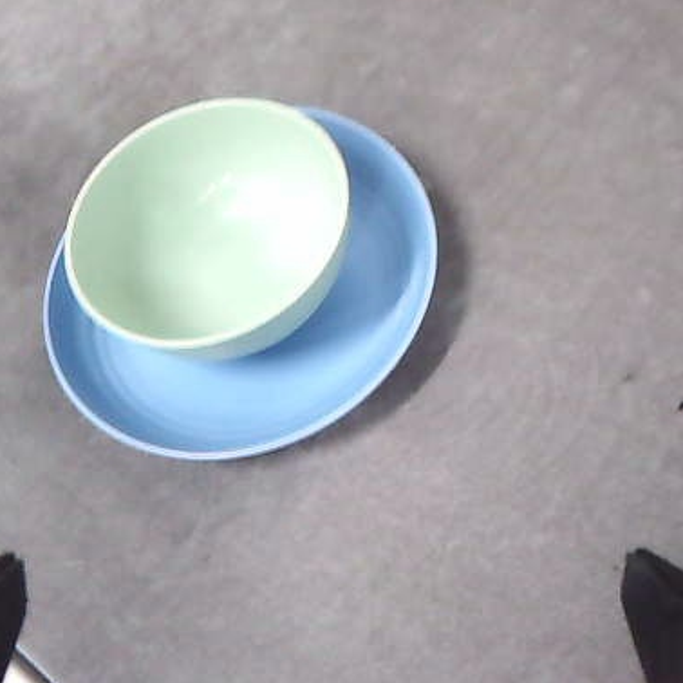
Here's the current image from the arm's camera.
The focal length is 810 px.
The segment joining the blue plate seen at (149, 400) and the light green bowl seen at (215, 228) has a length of 9.9 cm.
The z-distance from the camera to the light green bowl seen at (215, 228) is 42.7 cm.
